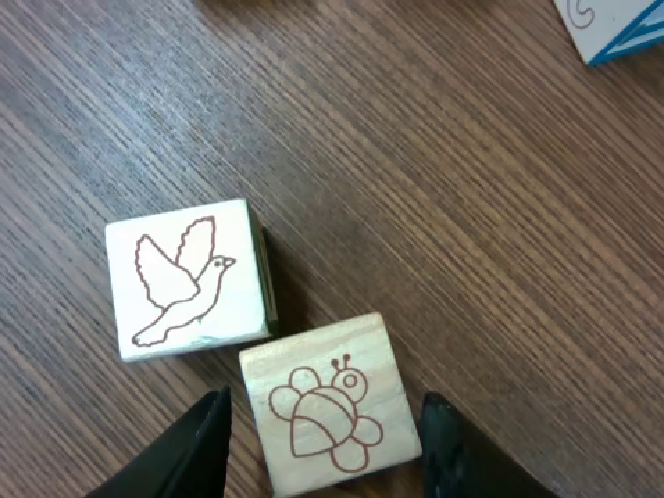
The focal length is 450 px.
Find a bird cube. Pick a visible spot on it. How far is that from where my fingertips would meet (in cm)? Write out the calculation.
Where the fingertips would meet: pixel (323, 413), depth ≈ 9.5 cm
Bird cube: pixel (185, 254), depth ≈ 9.3 cm
Forward = object depth - fingertip depth = 9.3 - 9.5 = -0.2 cm
Right of the fingertips ≈ -2.9 cm
Down from the fingertips ≈ -3.4 cm
Straight-line distance = sqrt(forward^2 + right^2 + down^2) = sqrt((-0.2)^2 + (-2.9)^2 + (-3.4)^2) = 4.5 cm
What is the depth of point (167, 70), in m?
0.132
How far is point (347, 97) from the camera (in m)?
0.132
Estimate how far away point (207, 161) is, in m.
0.129
